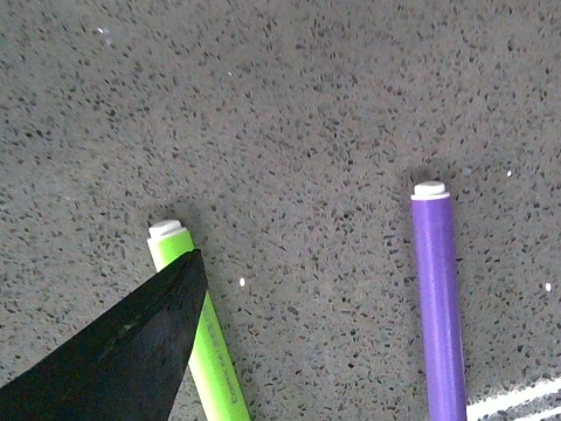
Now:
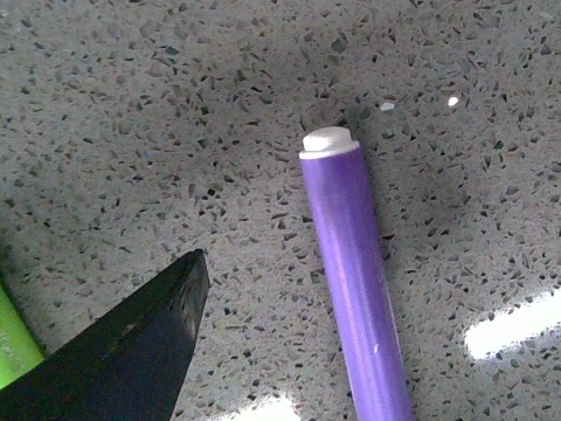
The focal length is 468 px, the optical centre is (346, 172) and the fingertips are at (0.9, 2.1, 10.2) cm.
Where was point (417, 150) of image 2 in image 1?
[483, 203]
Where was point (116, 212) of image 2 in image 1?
[281, 222]
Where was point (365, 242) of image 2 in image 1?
[450, 256]
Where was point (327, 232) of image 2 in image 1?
[425, 247]
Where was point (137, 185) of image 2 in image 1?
[298, 205]
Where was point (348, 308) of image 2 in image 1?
[433, 300]
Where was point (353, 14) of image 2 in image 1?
[451, 112]
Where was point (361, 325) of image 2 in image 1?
[441, 314]
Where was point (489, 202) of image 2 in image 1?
[527, 243]
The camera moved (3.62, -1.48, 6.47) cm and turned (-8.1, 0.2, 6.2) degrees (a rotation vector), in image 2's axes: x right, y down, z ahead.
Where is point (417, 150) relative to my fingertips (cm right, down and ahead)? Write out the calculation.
Match in image 1: (483, 203)
Lens distortion: small
Without the rotation = (483, 203) rotated by (8.1, -0.2, -6.2) degrees = (481, 122)
Disparity in x = 481 - 417 = 64 px
Pixels from centre = 481 - 346 = 135 px
Depth = (focal length * move right - pixels from centre * move ahead) / disparity = (468 * 3.62 - 135 * 6.47) / 64 = (1694.16 - 873.45) / 64 = 820.71 / 64 = 12.8 cm
Right of the camera = (x - centre x) * depth / focal length = (417 - 346) * 12.8 / 468 = 1.9 cm
Down from the camera = (y - centre y) * depth / focal length = (150 - 172) * 12.8 / 468 = -0.6 cm
Offset = (right, down, depth) - fingertips = (1.9, -0.6, 12.8) - (0.9, 2.1, 10.2) = (1.0, -2.7, 2.6) cm
Would closing now pinch that exact spot? no
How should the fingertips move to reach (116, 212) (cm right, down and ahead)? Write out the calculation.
Match in image 1: (281, 222)
Lens distortion: small
Without the rotation = (281, 222) rotated by (8.1, -0.2, -6.2) degrees = (282, 163)
Disparity in x = 282 - 116 = 166 px
Pixels from centre = 282 - 346 = -64 px
Depth = (focal length * move right - pixels from centre * move ahead) / disparity = (468 * 3.62 - (-64) * 6.47) / 166 = (1694.16 - (-414.08)) / 166 = 2108.24 / 166 = 12.7 cm
Right of the camera = (x - centre x) * depth / focal length = (116 - 346) * 12.7 / 468 = -6.2 cm
Down from the camera = (y - centre y) * depth / focal length = (212 - 172) * 12.7 / 468 = 1.1 cm
Offset = (right, down, depth) - fingertips = (-6.2, 1.1, 12.7) - (0.9, 2.1, 10.2) = (-7.1, -1.0, 2.5) cm
Would closing now pinch that exact spot? no
